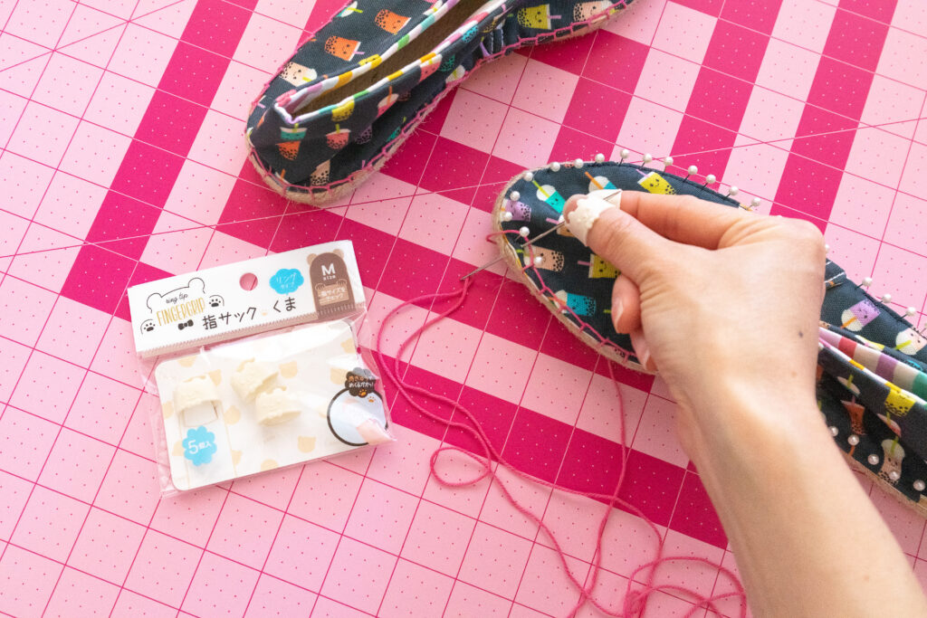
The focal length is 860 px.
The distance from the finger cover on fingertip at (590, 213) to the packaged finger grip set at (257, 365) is 0.165 m.
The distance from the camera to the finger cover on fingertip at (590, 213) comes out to 0.361 m.
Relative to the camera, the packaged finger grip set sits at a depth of 0.393 m.
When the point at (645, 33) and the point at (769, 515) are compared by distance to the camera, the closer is the point at (769, 515).
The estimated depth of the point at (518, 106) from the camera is 0.424 m.
